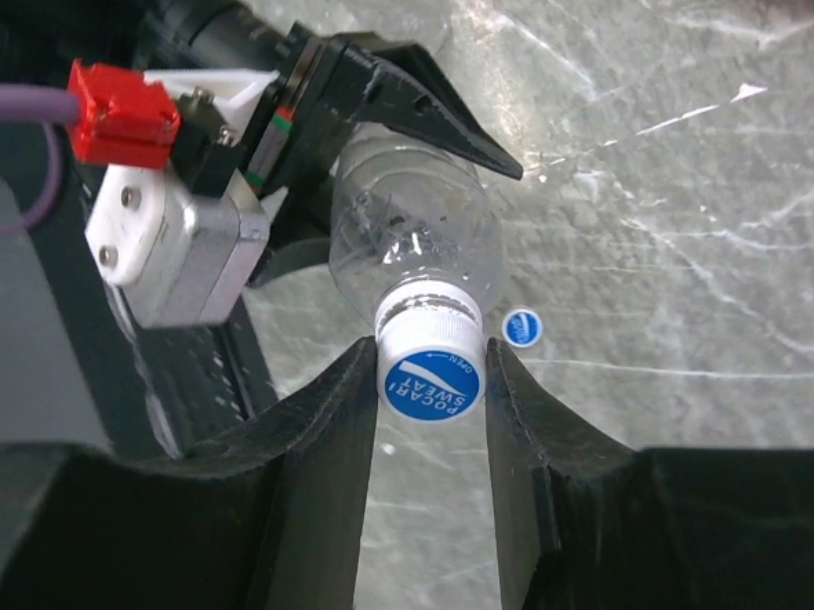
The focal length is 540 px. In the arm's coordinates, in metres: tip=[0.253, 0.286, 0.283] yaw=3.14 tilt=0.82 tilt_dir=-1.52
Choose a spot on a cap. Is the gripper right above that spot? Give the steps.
Cap: pixel (429, 322)
Going straight down, the gripper lands at: (430, 352)
Error right in the picture ~ 0.001 m
Error up in the picture ~ 0.009 m
Picture right, in the arm's axes = (cos(yaw), sin(yaw)) = (cos(3.14), sin(3.14)) = (-1.000, 0.002)
Picture up, in the arm's axes = (-sin(yaw), cos(yaw)) = (-0.002, -1.000)
Move = error right * picture right + error up * picture up = 0.001 * (-1.000, 0.002) + 0.009 * (-0.002, -1.000) = (-0.001, -0.009) m
New position = tip + move = (0.253, 0.286) + (-0.001, -0.009) = (0.252, 0.277) m
Length of the move = sqrt((-0.001)**2 + (-0.009)**2) = 0.009 m
Lined up (within 0.02 m)? 0.009 < 0.02, so yes
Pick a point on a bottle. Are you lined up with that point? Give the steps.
Bottle: pixel (417, 253)
Going straight down, the gripper lands at: (430, 352)
Error right in the picture ~ -0.007 m
Error up in the picture ~ 0.027 m
Picture right, in the arm's axes = (cos(yaw), sin(yaw)) = (cos(3.14), sin(3.14)) = (-1.000, 0.002)
Picture up, in the arm's axes = (-sin(yaw), cos(yaw)) = (-0.002, -1.000)
Move = error right * picture right + error up * picture up = -0.007 * (-1.000, 0.002) + 0.027 * (-0.002, -1.000) = (0.007, -0.027) m
New position = tip + move = (0.253, 0.286) + (0.007, -0.027) = (0.260, 0.259) m
Length of the move = sqrt(0.007**2 + (-0.027)**2) = 0.028 m
Lined up (within 0.02 m)? 0.028 >= 0.02, so no
